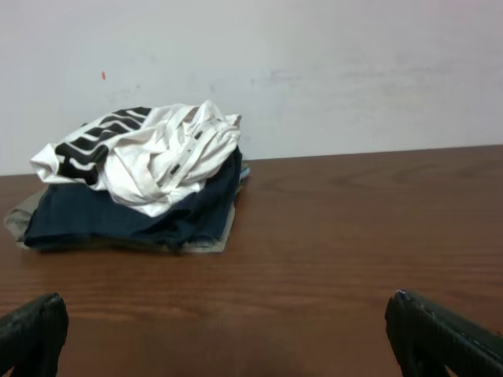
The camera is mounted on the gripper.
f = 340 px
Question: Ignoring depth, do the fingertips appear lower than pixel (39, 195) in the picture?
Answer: yes

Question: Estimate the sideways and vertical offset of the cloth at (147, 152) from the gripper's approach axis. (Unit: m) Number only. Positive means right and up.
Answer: -0.092, -0.061

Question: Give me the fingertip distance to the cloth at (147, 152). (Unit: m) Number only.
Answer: 0.315

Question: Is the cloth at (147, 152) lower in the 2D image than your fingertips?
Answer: no

